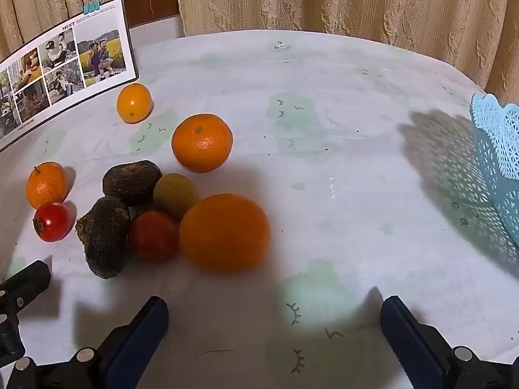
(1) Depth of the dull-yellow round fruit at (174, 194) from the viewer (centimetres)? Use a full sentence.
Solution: From the lens, the dull-yellow round fruit at (174, 194) is about 13.2 centimetres away.
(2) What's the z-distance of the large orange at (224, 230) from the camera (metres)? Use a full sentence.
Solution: Seen from the camera, the large orange at (224, 230) lies at a depth of 0.106 metres.
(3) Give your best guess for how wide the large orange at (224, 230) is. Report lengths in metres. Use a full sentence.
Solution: For the large orange at (224, 230), the width is 0.040 metres.
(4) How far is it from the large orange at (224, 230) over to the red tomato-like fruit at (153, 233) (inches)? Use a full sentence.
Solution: From the large orange at (224, 230) to the red tomato-like fruit at (153, 233) it is 1.5 inches.
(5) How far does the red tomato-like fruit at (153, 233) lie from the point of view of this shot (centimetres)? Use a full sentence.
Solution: Seen from the camera, the red tomato-like fruit at (153, 233) lies at a depth of 11.7 centimetres.
